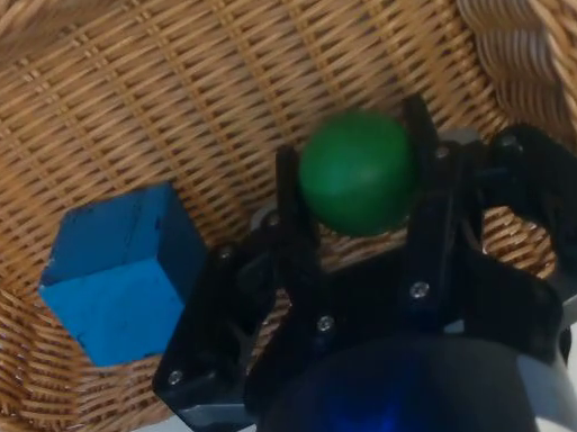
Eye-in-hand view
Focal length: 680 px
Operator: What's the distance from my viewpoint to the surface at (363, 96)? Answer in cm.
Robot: approx. 27.2 centimeters
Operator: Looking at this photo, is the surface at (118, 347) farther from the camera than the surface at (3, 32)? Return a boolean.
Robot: true
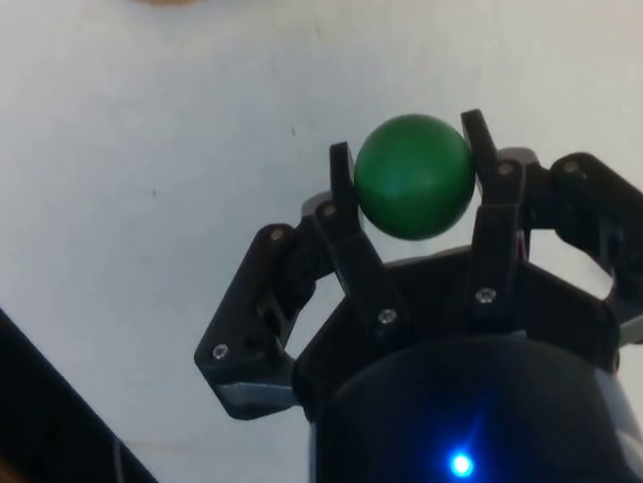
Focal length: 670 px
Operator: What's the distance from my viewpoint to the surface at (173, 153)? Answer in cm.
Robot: approx. 45.1 centimeters
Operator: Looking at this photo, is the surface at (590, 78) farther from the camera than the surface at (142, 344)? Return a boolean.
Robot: false
